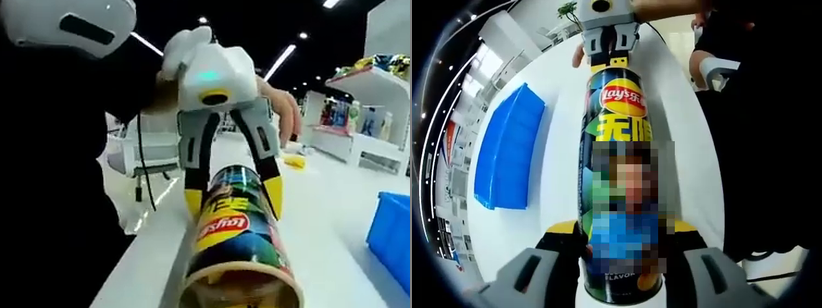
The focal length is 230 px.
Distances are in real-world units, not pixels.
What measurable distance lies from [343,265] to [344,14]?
3.838 m

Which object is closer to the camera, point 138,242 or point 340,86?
point 138,242

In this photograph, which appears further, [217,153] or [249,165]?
[217,153]

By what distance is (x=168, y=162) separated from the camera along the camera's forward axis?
63.23 inches

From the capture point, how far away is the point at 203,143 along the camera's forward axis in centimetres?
25.5

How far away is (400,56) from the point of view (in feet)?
2.858

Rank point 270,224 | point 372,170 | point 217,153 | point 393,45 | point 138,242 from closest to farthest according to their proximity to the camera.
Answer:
1. point 270,224
2. point 138,242
3. point 217,153
4. point 372,170
5. point 393,45

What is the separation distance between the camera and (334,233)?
25.9 cm

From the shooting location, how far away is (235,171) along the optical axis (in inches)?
10.01

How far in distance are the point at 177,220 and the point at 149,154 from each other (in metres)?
1.309

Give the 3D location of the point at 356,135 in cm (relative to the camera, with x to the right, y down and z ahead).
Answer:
(72.1, -11.9, 94.3)

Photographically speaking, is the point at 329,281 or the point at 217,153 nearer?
the point at 329,281

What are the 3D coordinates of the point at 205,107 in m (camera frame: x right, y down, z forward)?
(-0.001, -0.044, 0.215)

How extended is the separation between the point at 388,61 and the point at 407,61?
135 millimetres

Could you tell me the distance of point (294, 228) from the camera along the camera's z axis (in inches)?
10.58

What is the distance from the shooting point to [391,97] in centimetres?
101.4

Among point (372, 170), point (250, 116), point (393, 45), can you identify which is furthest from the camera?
point (393, 45)

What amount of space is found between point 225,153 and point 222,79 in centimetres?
60.6

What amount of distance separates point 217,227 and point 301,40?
5.002 metres

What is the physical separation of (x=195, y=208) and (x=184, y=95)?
0.122m

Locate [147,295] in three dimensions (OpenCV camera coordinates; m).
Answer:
(-0.048, 0.101, 0.144)

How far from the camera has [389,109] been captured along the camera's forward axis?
1.021m

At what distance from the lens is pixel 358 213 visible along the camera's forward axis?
1.107 feet
